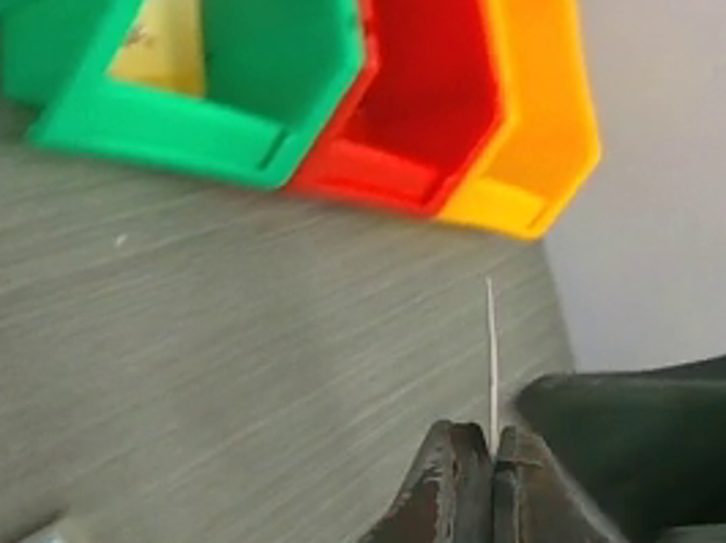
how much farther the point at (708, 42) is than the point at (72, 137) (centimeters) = 31.4
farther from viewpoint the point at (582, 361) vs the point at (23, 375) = point at (582, 361)
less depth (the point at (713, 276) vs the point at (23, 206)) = point at (23, 206)
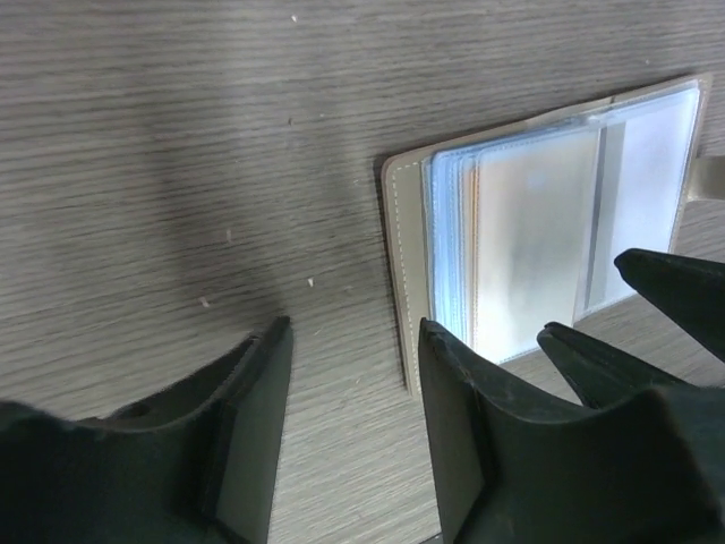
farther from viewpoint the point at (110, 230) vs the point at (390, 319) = point at (390, 319)
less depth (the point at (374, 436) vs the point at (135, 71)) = point at (135, 71)
